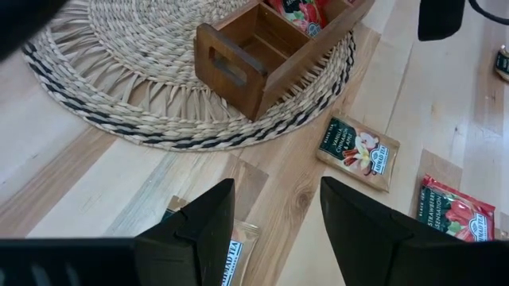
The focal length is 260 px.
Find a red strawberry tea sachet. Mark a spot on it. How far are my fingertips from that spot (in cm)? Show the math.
Where the fingertips would meet: pixel (279, 190), depth ≈ 11.0 cm
Red strawberry tea sachet: pixel (451, 211), depth ≈ 24.2 cm
Ahead = object depth − fingertip depth = 24.2 − 11.0 = 13.2 cm
Right of the fingertips ≈ 17.5 cm
Down from the fingertips ≈ 4.4 cm
Distance = √(ahead² + right² + down²) = √(13.2² + 17.5² + 4.4²) = 22.4 cm
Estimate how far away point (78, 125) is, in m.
0.22
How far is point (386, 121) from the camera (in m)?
0.28
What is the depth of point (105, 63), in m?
0.25
